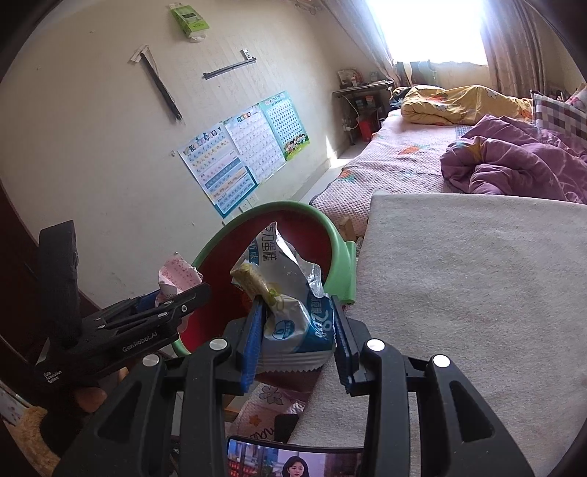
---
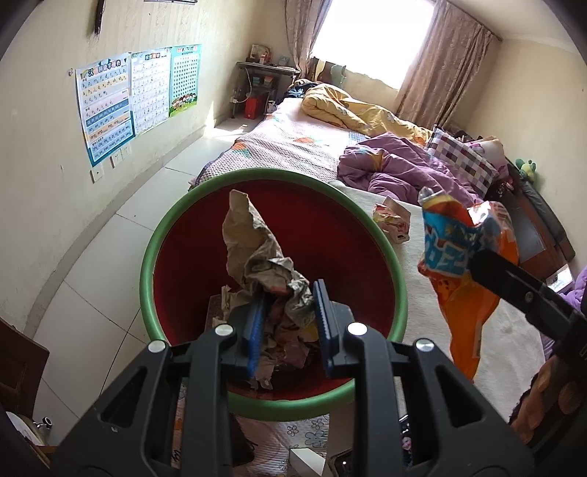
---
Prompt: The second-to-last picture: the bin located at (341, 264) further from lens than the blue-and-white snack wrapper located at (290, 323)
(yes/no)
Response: Yes

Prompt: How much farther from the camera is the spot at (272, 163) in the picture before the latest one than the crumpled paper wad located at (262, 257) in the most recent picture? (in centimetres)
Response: 165.2 centimeters

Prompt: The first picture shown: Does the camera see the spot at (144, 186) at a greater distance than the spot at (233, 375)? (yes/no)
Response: Yes

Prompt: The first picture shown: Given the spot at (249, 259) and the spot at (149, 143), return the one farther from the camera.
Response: The spot at (149, 143)

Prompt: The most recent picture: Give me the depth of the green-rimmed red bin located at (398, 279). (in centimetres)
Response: 19.3 centimeters

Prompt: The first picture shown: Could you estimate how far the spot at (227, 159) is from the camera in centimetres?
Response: 144.9 centimeters

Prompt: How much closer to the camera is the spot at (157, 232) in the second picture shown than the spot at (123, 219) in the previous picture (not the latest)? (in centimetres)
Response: 82.6 centimeters

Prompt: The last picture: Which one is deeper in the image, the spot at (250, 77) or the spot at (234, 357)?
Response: The spot at (250, 77)

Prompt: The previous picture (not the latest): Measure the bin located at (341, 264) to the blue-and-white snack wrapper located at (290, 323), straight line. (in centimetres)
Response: 12.2 centimeters

